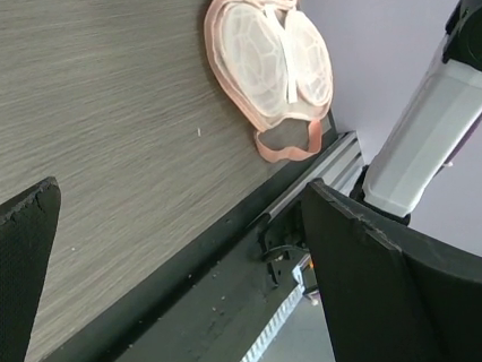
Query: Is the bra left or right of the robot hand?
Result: Right.
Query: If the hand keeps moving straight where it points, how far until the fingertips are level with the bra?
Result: 34.9 cm.
